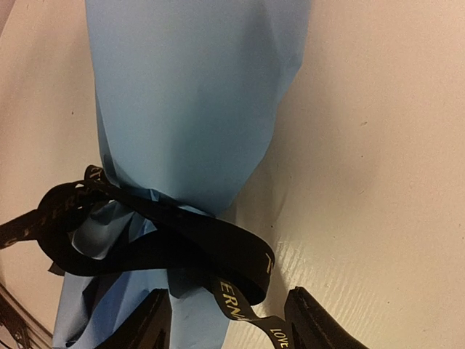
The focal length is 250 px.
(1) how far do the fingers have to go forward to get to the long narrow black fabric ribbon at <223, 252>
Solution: 23 mm
